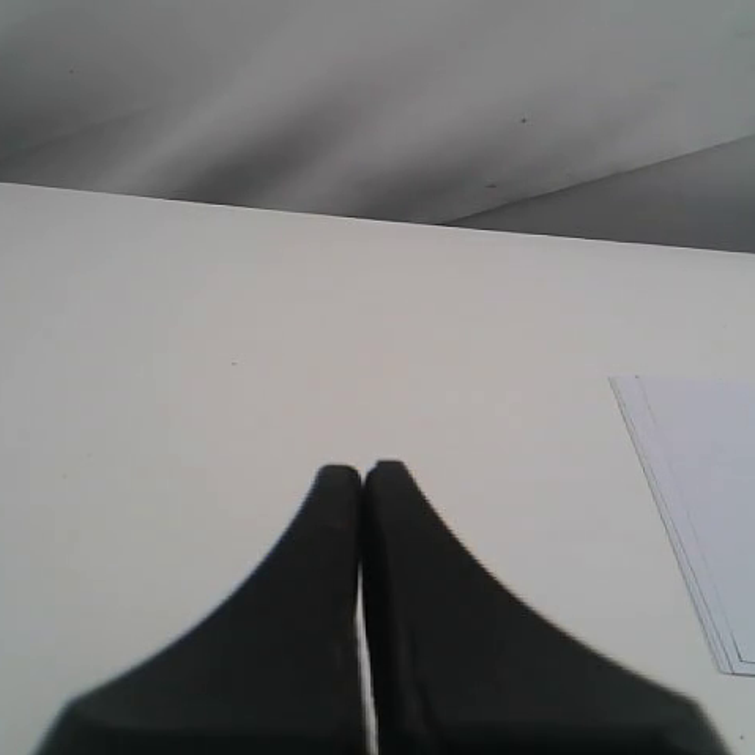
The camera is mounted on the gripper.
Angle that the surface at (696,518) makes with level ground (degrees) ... 1°
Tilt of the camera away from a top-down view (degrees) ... 56°
